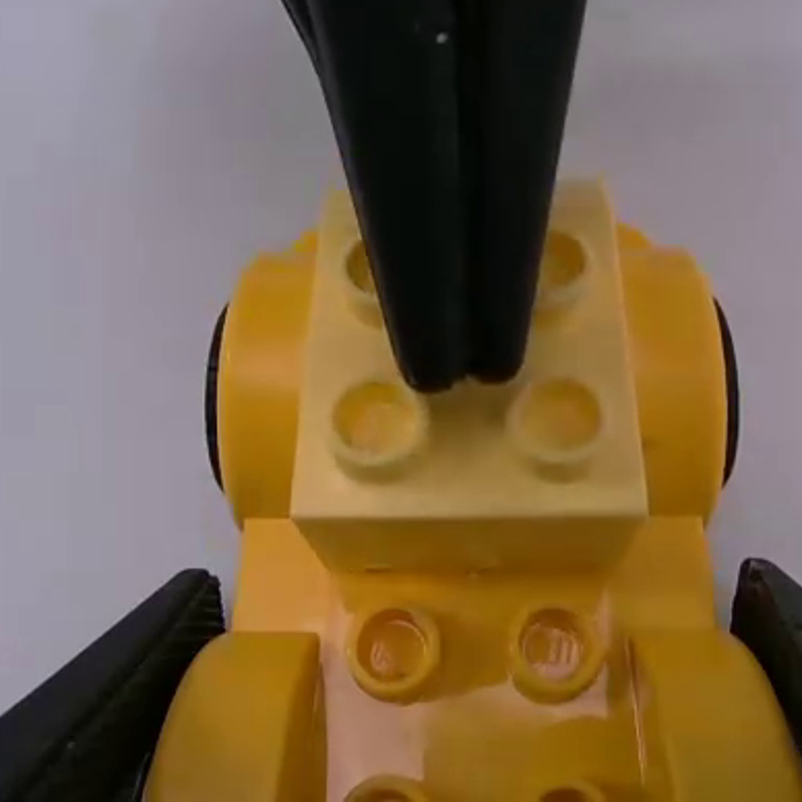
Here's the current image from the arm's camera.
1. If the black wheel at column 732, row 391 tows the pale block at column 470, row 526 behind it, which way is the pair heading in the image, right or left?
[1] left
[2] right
[2]
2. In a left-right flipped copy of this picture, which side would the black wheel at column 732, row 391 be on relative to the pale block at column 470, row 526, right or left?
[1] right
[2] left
[2]
